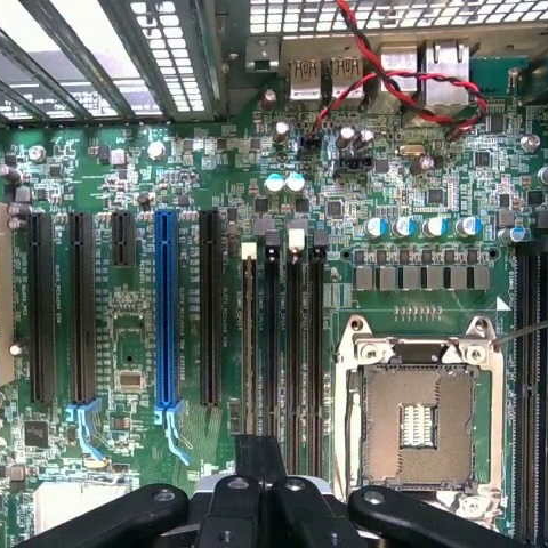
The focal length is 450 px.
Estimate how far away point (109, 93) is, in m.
0.181
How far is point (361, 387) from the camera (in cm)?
20.9
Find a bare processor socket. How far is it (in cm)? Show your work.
Location: (414, 422)
Endpoints: (334, 409), (502, 410)
Span in the image = √((502 − 334)² + (410 − 409)²) = 168 px
True span ≈ 7.7 cm
Depth = focal length × true span ÷ span in the image = 450 × 7.7 ÷ 168 = 20.6 cm
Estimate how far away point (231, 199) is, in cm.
21.2
